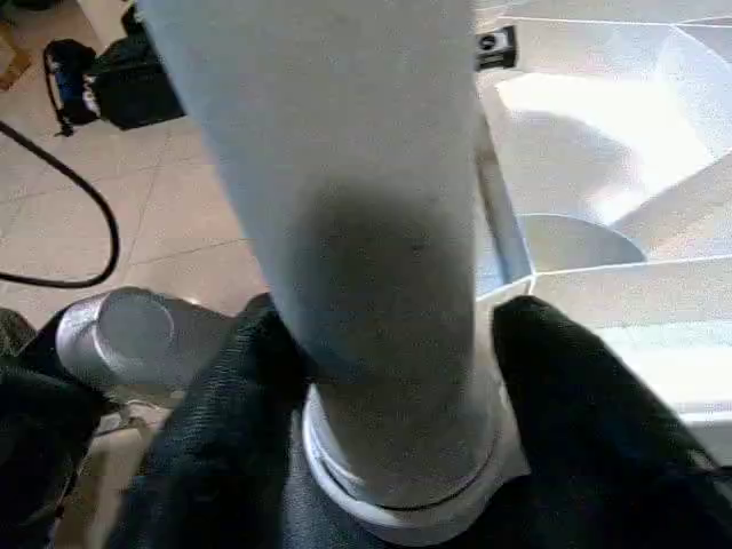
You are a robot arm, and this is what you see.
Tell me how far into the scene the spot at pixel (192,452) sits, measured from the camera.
0.067 m
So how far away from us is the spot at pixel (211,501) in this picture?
0.063 m
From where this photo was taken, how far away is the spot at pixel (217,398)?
0.075 m
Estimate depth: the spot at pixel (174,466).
0.065 m
